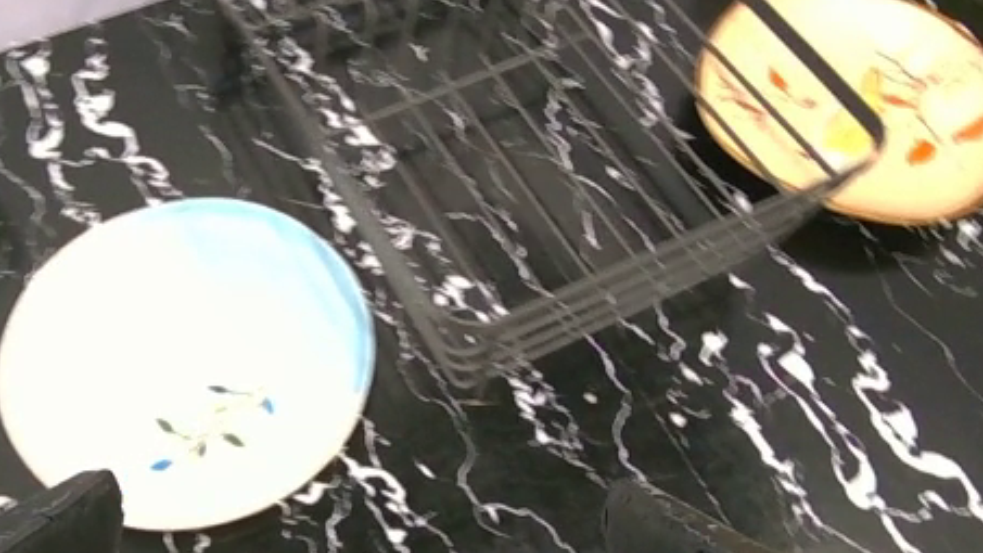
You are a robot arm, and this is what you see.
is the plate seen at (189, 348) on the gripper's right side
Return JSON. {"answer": false}
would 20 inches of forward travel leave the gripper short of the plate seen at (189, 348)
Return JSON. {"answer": false}
